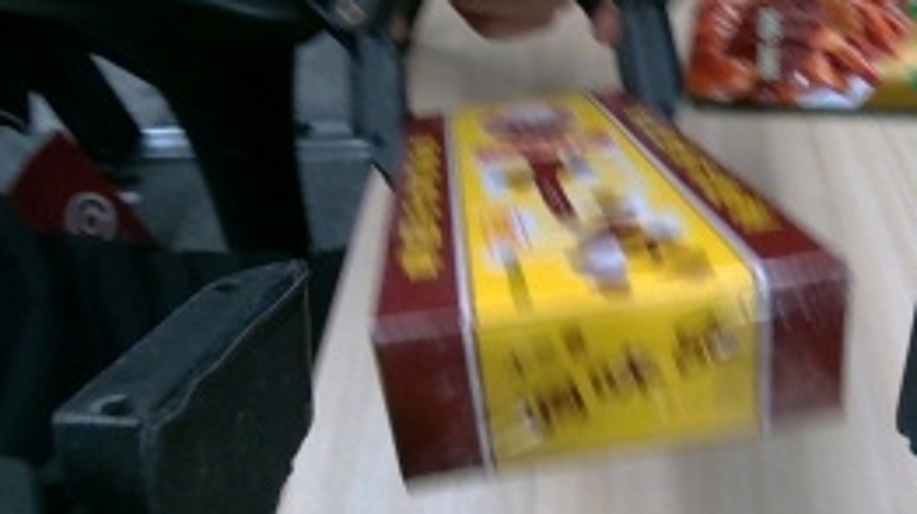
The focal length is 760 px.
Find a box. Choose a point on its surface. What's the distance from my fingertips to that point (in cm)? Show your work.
Where the fingertips would meet: at (591, 289), depth ≈ 11.2 cm
Box: at (610, 302), depth ≈ 10.8 cm
Ahead = object depth − fingertip depth = 10.8 − 11.2 = -0.4 cm
Right of the fingertips ≈ 0.2 cm
Down from the fingertips ≈ 0.2 cm
Straight-line distance = √(ahead² + right² + down²) = √((-0.4)² + 0.2² + 0.2²) = 0.5 cm
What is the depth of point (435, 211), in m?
0.140
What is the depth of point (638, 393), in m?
0.112
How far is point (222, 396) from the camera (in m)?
0.072
